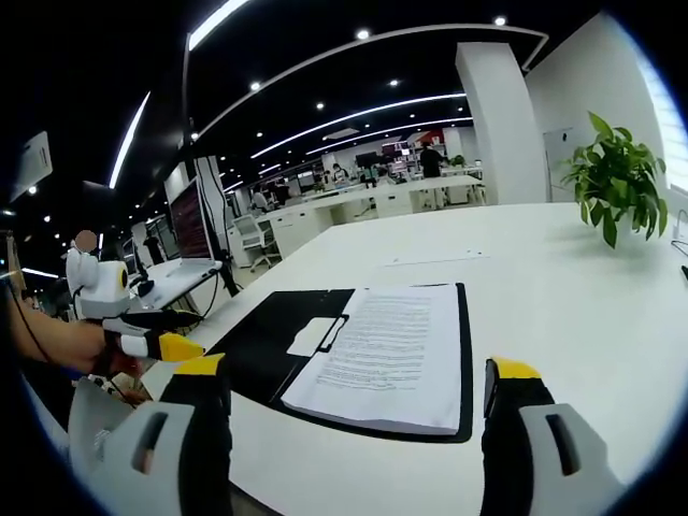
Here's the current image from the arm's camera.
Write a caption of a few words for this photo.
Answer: Open document folder on an office desk
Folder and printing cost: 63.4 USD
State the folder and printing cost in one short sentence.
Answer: The folder and printing cost is 63.4 USD.
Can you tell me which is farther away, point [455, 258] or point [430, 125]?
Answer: point [430, 125]
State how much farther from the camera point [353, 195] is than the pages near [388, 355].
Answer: 2.69 m
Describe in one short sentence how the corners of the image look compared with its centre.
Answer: The corners are dark, with heavy fisheye vignetting, while the centre is bright.
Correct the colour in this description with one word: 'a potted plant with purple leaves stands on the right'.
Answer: Green
